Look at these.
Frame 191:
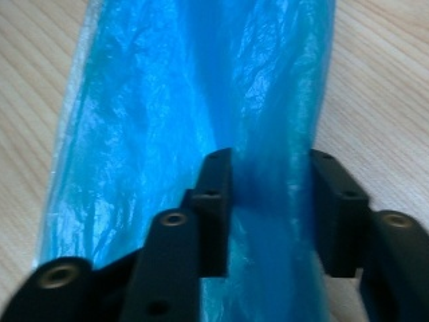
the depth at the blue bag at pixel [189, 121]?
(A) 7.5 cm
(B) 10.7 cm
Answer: B
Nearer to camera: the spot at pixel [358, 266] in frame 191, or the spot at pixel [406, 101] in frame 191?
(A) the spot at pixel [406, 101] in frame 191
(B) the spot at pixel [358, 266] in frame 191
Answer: B
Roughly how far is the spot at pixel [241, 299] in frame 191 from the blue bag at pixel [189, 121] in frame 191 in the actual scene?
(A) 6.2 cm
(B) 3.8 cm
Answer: A
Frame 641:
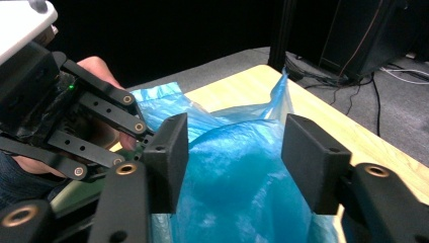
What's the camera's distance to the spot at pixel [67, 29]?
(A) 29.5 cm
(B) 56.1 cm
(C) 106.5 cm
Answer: C
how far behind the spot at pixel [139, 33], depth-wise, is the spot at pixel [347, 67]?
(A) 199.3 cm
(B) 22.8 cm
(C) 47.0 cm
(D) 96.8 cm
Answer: B
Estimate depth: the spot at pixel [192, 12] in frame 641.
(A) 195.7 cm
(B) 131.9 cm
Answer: B
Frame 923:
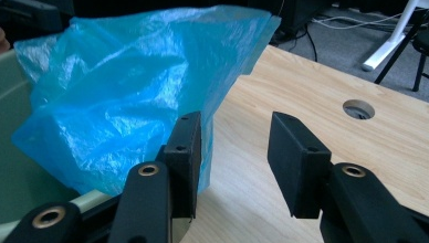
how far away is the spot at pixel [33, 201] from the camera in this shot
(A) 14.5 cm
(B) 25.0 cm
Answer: B
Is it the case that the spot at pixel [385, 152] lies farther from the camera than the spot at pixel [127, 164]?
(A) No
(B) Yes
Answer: B
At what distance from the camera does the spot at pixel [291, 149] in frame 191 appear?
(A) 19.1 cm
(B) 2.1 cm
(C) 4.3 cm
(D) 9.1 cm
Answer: D
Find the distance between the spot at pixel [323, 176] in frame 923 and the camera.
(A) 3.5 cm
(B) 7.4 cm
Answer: B
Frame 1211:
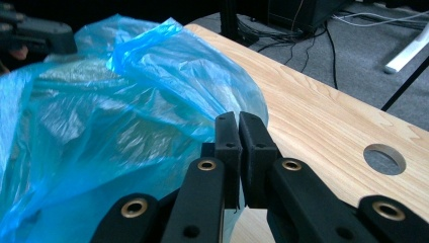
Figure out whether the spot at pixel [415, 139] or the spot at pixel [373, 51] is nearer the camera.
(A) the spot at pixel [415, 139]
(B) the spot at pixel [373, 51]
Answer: A
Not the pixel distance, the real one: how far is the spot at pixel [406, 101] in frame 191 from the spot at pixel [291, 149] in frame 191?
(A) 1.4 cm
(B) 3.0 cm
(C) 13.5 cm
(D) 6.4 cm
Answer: D
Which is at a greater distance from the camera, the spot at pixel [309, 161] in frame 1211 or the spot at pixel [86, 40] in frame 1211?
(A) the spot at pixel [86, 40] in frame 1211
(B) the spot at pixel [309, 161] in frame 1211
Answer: B
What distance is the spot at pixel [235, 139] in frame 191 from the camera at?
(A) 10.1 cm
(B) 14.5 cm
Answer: A
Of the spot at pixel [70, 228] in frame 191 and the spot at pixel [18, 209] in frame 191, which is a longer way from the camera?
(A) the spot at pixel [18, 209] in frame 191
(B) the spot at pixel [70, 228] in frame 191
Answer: A
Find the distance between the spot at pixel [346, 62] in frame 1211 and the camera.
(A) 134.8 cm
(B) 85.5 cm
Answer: A
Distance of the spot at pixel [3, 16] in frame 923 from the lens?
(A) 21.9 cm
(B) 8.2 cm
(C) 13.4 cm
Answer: A
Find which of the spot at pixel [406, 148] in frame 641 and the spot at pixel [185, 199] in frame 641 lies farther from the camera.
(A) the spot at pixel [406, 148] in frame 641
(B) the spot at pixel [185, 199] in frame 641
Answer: A
